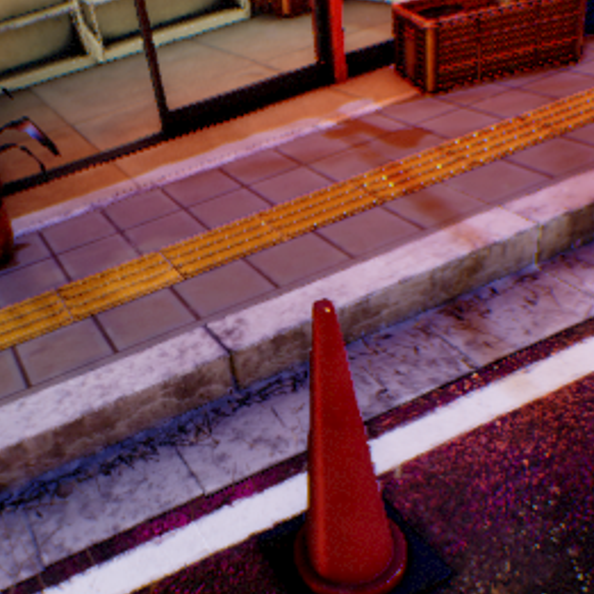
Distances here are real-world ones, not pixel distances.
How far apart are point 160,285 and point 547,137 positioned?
2.04m

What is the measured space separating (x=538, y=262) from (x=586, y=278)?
0.20m

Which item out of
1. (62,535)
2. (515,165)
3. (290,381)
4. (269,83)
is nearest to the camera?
(62,535)

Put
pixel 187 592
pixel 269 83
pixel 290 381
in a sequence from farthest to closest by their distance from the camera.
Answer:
pixel 269 83 → pixel 290 381 → pixel 187 592

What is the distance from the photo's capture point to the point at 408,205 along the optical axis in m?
3.40

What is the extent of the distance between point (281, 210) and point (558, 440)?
1692 mm

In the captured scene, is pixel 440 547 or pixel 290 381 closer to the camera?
pixel 440 547

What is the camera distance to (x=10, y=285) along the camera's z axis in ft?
10.6

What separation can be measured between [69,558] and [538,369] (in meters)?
1.71

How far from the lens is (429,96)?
15.0 feet

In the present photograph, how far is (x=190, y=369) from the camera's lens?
2.53 m

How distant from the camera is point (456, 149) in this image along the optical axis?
12.6 feet

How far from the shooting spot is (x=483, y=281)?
3.09 meters

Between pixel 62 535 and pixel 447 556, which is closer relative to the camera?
pixel 447 556

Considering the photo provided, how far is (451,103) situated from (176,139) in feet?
5.33

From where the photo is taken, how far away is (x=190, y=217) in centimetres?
360

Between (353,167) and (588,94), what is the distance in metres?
1.34

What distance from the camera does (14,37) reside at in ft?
21.3

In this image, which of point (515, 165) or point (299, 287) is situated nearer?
point (299, 287)

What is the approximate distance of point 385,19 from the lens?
6.30m

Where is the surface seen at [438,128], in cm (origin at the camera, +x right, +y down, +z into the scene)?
(71, -87, 413)

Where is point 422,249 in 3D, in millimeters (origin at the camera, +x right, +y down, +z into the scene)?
(475, -173, 3051)

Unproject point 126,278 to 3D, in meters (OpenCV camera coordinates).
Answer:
(-0.76, -0.07, 3.14)
